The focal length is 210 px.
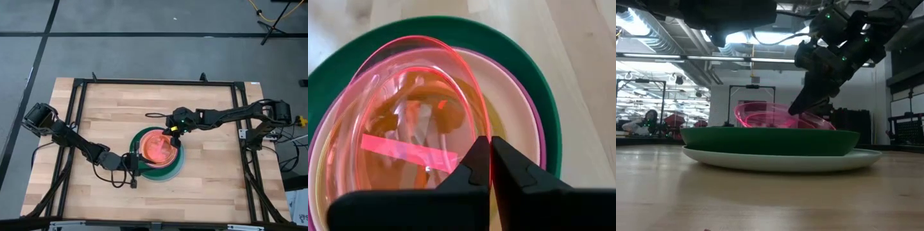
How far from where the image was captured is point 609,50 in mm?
200

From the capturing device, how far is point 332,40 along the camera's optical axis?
0.972ft

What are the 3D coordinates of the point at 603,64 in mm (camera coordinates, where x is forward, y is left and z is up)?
(196, -136, 49)

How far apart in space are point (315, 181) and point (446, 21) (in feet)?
0.576

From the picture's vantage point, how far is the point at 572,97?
18.9cm

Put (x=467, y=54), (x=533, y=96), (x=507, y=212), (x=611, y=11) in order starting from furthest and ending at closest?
(x=611, y=11) → (x=467, y=54) → (x=533, y=96) → (x=507, y=212)

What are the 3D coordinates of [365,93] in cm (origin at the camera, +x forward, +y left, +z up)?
(18.6, 8.4, 1.9)

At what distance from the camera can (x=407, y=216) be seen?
0.118ft

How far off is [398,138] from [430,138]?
27 millimetres

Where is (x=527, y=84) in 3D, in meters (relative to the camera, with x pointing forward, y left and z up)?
(0.157, -0.050, 0.023)

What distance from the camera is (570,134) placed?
176mm

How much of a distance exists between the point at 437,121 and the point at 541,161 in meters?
0.085

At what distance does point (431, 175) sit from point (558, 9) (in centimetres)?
22.6

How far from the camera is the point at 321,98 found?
0.650 feet

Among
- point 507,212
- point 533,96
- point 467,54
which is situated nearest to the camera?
point 507,212

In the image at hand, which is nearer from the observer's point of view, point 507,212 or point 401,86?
point 507,212

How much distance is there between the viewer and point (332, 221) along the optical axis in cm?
3.7

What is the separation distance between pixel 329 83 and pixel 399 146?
0.098m

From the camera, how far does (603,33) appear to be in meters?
0.209

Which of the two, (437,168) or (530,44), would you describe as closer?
(437,168)

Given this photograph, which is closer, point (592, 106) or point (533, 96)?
point (533, 96)

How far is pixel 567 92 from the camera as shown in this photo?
0.192 m

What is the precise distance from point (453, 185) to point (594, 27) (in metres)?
0.237
